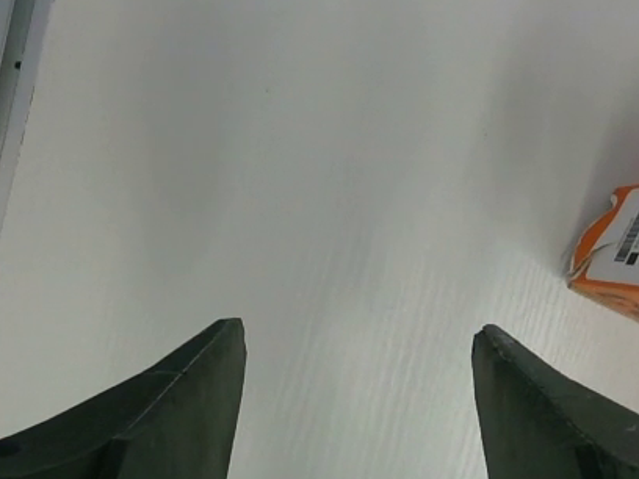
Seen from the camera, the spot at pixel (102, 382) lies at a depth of 28.0 centimeters.
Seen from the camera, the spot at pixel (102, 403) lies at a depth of 9.6 centimeters.
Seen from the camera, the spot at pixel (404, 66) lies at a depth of 27.6 centimeters.
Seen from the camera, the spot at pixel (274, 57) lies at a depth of 27.2 centimeters.
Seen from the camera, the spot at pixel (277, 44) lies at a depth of 27.1 centimeters.
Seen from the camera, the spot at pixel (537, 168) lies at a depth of 28.5 centimeters.
